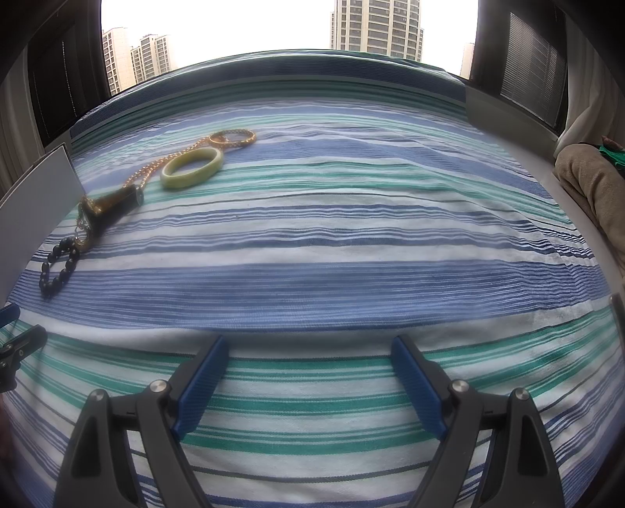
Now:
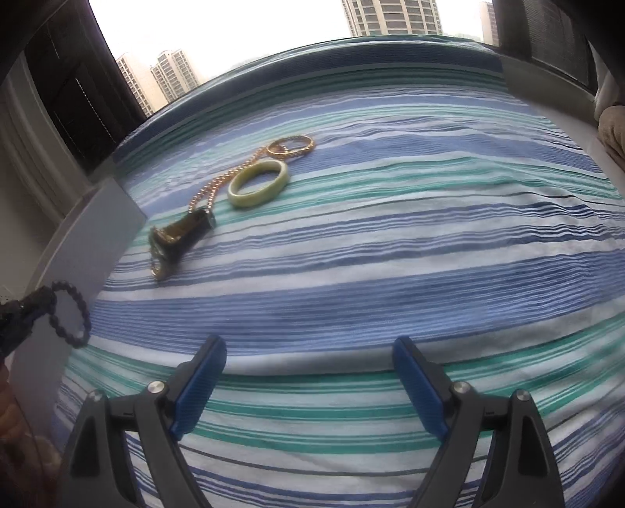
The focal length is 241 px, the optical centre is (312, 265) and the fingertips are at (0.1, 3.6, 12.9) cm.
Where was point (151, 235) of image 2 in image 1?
[81, 204]
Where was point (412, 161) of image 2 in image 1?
[347, 161]
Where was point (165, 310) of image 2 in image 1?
[80, 282]
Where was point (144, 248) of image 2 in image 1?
[75, 221]
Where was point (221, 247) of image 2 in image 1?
[142, 224]
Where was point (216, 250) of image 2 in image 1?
[137, 226]
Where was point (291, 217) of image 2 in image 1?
[214, 200]
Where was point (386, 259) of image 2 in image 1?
[301, 245]
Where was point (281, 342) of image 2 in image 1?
[178, 319]
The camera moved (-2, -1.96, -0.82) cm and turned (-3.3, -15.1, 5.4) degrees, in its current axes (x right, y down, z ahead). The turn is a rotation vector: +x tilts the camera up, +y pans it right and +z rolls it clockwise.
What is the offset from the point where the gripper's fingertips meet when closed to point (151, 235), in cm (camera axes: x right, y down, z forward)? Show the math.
Match in image 1: (81, 204)
Lens distortion: too large to triangulate
Depth by eye ≈ 21.4 cm
Right of the camera ≈ -17.1 cm
Down from the camera ≈ -3.2 cm
From the fingertips = (right, down, depth) − fingertips = (-17.1, -3.2, 21.4) − (0.1, 3.6, 12.9) = (-17.2, -6.8, 8.5) cm
Between the fingers? no
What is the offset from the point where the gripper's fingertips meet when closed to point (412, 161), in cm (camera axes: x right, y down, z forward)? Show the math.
Match in image 1: (347, 161)
Lens distortion: too large to triangulate
Depth by eye ≈ 22.8 cm
Right of the camera ≈ 10.9 cm
Down from the camera ≈ -11.3 cm
From the fingertips = (right, down, depth) − fingertips = (10.9, -11.3, 22.8) − (0.1, 3.6, 12.9) = (10.8, -14.9, 9.9) cm
Between the fingers? no
